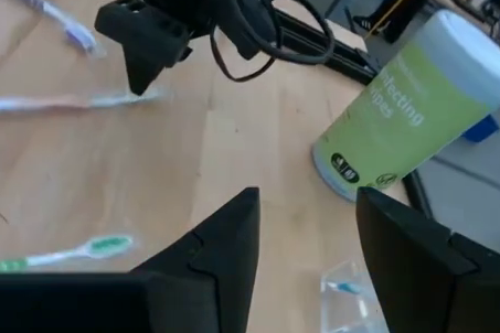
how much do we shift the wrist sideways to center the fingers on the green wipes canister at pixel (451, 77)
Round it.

That's 14 cm right.

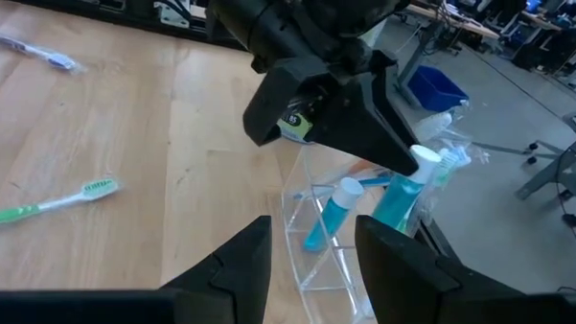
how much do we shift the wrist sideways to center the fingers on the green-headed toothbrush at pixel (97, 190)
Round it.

That's 19 cm left.

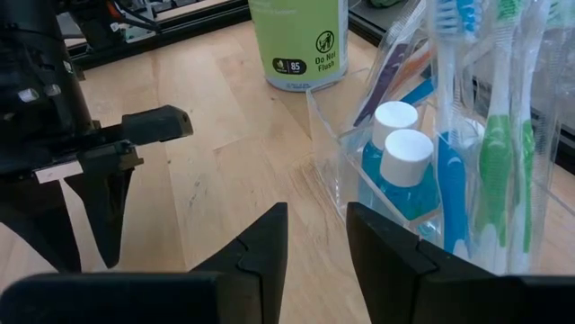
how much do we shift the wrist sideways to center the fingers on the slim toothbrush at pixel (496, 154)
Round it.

That's 8 cm right.

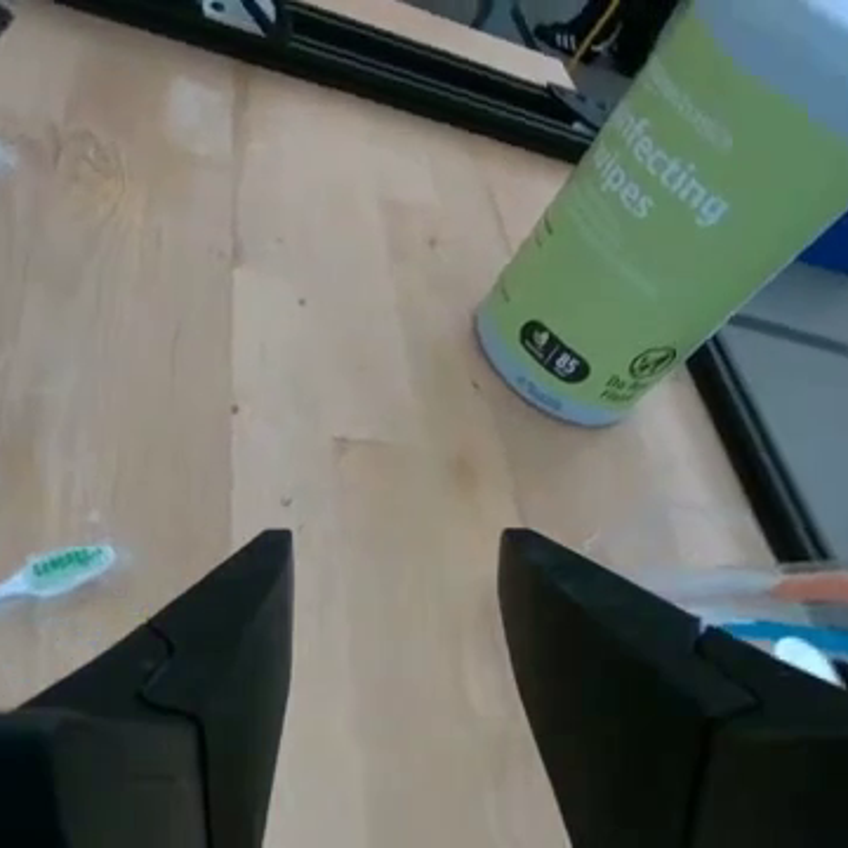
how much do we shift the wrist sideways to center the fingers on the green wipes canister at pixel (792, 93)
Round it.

That's 16 cm right.

